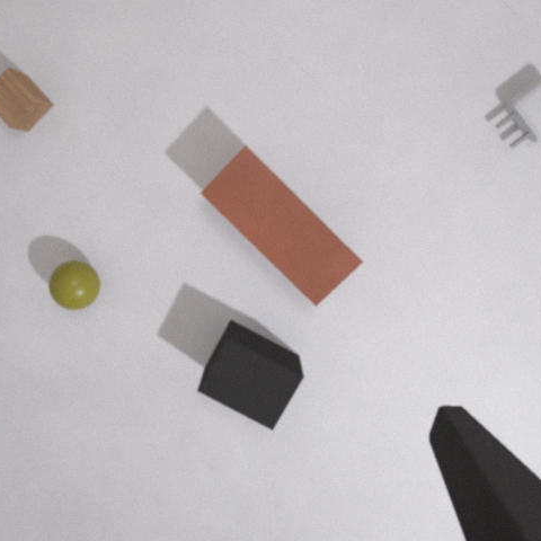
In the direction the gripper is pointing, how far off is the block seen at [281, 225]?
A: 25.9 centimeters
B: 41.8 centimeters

A

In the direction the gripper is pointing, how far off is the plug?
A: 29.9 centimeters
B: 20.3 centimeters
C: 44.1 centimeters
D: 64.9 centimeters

A

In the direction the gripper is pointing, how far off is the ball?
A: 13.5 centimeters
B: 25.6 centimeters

B

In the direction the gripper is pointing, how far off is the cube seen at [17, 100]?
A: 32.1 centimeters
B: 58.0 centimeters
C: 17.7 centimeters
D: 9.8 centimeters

A

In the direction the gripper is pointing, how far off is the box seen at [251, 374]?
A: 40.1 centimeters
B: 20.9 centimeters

B

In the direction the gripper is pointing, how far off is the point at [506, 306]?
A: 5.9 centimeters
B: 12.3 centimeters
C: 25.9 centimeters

C

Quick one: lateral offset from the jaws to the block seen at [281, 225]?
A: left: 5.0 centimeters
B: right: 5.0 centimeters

B

